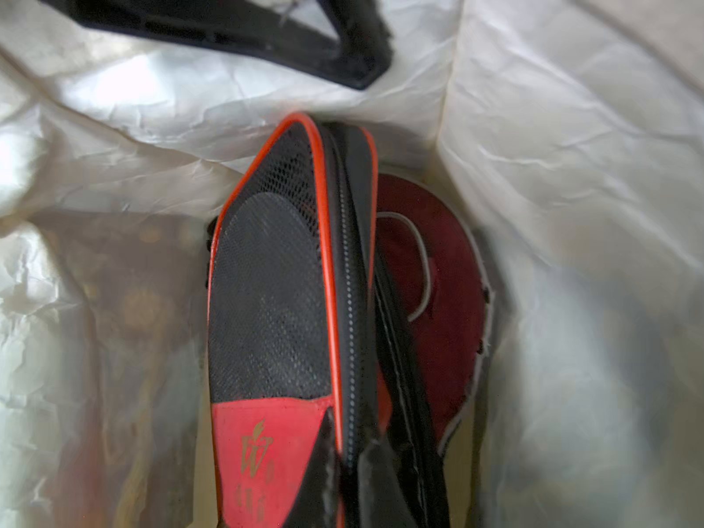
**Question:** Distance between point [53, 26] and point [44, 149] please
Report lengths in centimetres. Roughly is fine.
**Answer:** 5

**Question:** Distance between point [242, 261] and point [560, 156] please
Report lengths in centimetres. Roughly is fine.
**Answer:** 14

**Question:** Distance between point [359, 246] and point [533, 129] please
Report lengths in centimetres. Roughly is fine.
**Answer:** 7

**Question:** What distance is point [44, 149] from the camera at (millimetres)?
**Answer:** 104

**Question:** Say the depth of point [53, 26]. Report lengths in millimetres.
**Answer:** 74

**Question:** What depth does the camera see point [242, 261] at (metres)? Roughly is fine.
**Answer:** 0.15

